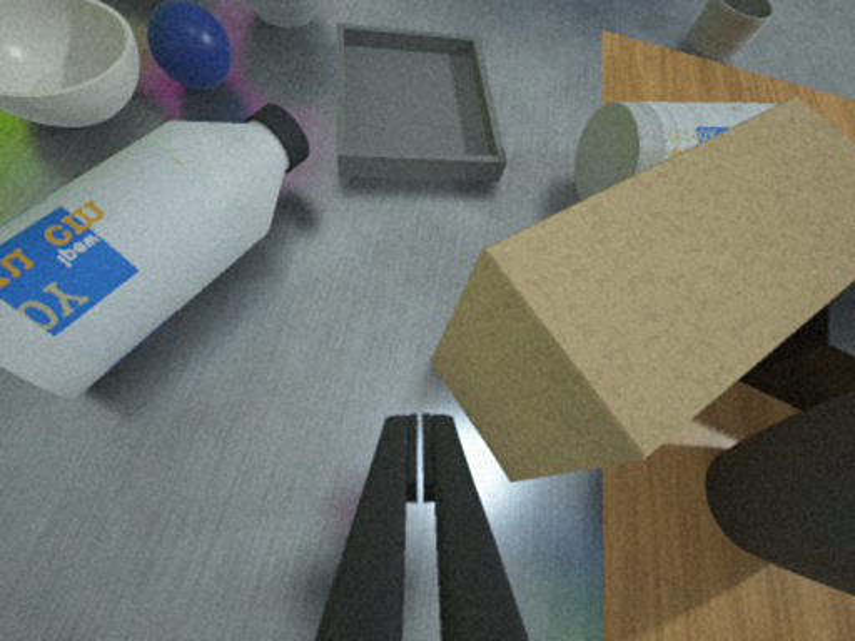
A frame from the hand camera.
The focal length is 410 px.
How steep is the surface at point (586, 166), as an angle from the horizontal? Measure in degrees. 90 degrees
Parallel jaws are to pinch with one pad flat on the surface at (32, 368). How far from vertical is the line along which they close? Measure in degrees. 62 degrees
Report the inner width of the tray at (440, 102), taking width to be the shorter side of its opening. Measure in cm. 8.9 centimeters
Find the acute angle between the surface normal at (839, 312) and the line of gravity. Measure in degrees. 0 degrees
